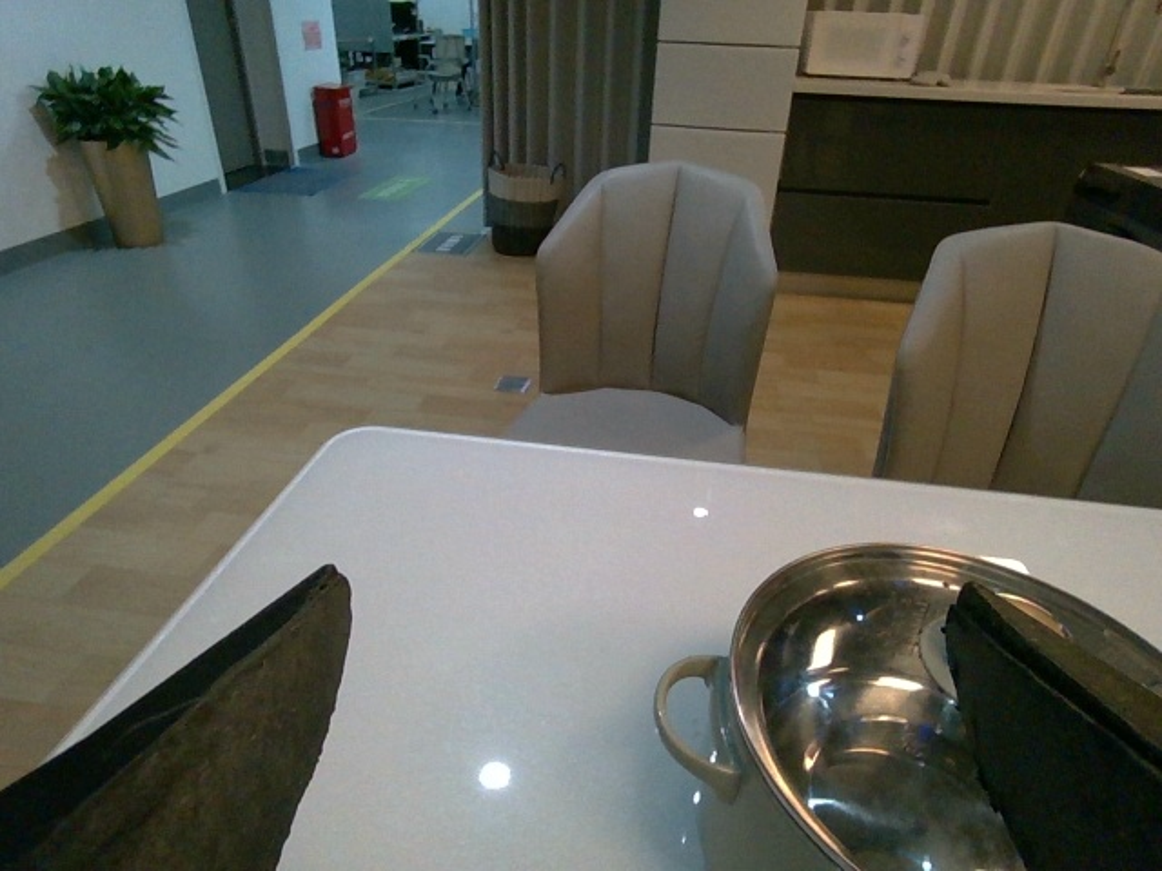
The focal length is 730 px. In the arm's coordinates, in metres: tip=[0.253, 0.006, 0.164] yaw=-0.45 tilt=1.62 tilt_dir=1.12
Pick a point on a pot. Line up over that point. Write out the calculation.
Pot: at (748, 819)
Where the gripper would land: below the picture
Gap right in the picture ≈ 0.077 m
Gap up in the picture ≈ 0.135 m
Picture right, in the arm's axes = (cos(yaw), sin(yaw)) = (cos(-0.45), sin(-0.45)) = (0.900, -0.435)
Picture up, in the arm's axes = (-sin(yaw), cos(yaw)) = (0.435, 0.900)
Move = gap right * picture right + gap up * picture up = 0.077 * (0.900, -0.435) + 0.135 * (0.435, 0.900) = (0.128, 0.088) m
Goal = tip + move = (0.253, 0.006) + (0.128, 0.088) = (0.381, 0.094) m
Length of the move = sqrt(0.128^2 + 0.088^2) = 0.155 m
Lined up to begin with (within 0.02 m)? 0.155 >= 0.02, so no
